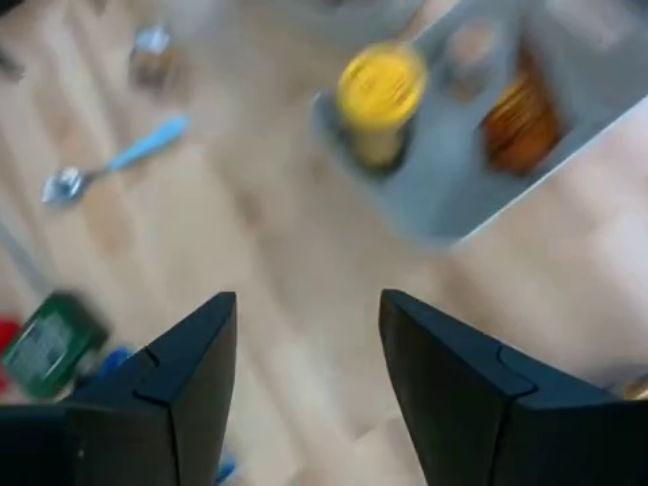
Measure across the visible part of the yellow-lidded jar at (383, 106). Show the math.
Physical size: about 4.8 cm
Edges: (336, 90), (412, 116)
Size in the image = sqrt((412 - 336)^2 + (116 - 90)^2) = 80 px
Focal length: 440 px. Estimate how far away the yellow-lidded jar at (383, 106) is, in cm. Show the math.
Distance from the camera = focal length * physical size / size in the image = 440 * 4.8 / 80 = 26.4 cm
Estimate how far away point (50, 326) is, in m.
0.374
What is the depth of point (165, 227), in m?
0.400
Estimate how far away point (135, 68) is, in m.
0.399
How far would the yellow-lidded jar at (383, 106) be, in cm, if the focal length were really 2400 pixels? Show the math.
Distance from the camera = focal length * physical size / size in the image = 2400 * 4.8 / 80 = 144.0 cm
